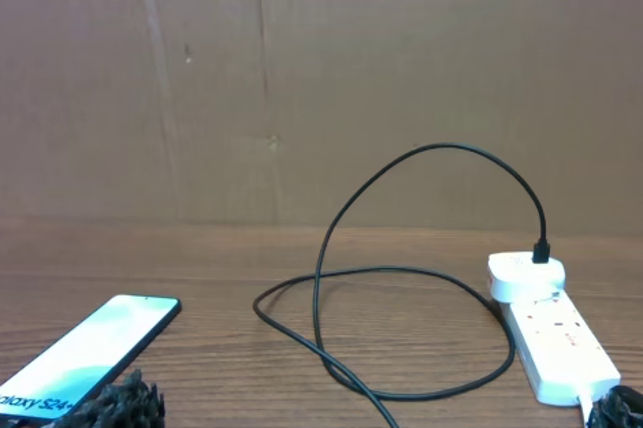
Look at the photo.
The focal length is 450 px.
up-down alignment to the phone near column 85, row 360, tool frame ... down by 0.168 metres
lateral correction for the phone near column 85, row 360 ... left
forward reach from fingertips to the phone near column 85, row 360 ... 0.218 metres
